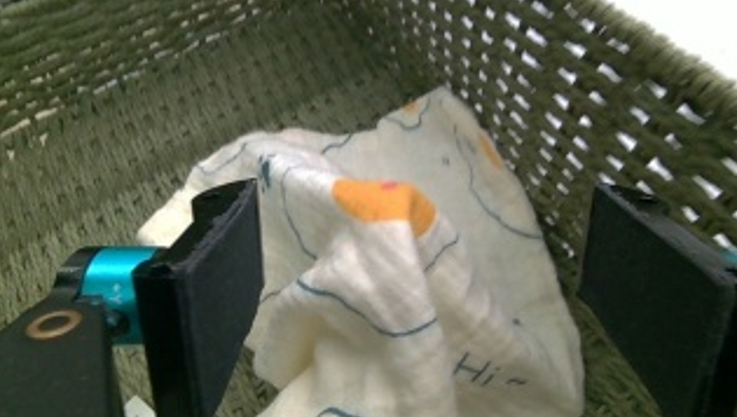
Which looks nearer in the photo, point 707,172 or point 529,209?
point 707,172

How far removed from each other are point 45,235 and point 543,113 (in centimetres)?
24.4

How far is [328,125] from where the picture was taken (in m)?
0.271

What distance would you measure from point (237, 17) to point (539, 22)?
0.699 feet

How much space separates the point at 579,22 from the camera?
14.5cm

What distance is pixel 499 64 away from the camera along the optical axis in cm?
18.9

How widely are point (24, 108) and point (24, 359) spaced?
0.287m

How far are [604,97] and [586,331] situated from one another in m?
0.099

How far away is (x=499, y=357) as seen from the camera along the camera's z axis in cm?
16.6

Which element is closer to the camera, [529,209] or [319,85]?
[529,209]

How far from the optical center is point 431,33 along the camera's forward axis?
223 mm

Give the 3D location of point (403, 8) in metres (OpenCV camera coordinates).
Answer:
(0.016, -0.094, 0.234)

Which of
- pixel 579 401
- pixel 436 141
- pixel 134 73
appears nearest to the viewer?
pixel 579 401

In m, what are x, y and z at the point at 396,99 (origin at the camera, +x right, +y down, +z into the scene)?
(0.015, -0.059, 0.274)

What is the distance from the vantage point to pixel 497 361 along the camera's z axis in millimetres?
166

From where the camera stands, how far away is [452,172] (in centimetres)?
22.7

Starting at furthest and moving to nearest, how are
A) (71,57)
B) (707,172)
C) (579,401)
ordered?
(71,57) > (579,401) > (707,172)

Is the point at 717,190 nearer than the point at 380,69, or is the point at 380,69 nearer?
the point at 717,190

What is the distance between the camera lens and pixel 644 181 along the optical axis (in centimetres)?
15.3

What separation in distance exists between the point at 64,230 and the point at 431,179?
0.609 ft

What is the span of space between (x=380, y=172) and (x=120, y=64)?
17.7cm

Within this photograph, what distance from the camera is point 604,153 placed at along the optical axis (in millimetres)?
162

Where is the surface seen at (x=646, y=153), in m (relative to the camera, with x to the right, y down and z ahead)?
(0.081, -0.016, 0.146)
